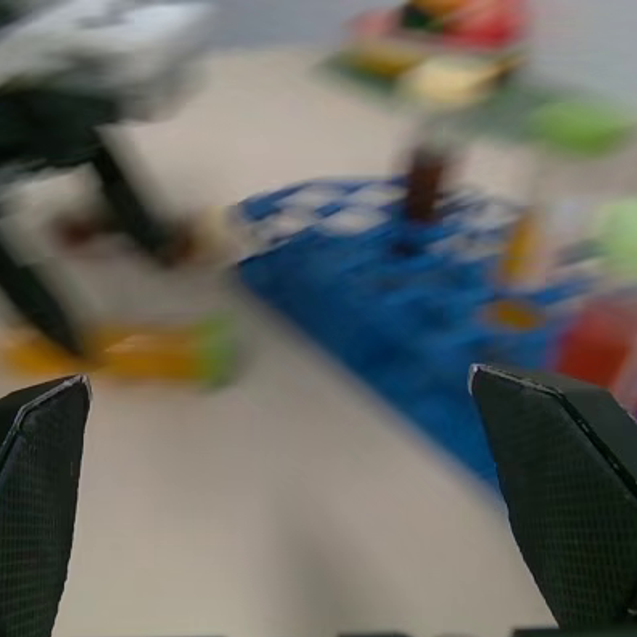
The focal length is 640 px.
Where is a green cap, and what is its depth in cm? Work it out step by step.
Location: (578, 127)
Edges: (530, 120), (632, 134)
Size in pixels = √((632 − 530)² + (134 − 120)²) = 103 px
Real size ≈ 3.8 cm
Distance from the camera = focal length × real size / size in pixels = 640 × 3.8 / 103 = 23.6 cm
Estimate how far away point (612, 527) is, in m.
0.068
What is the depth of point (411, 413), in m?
0.274
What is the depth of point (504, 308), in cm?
27.9
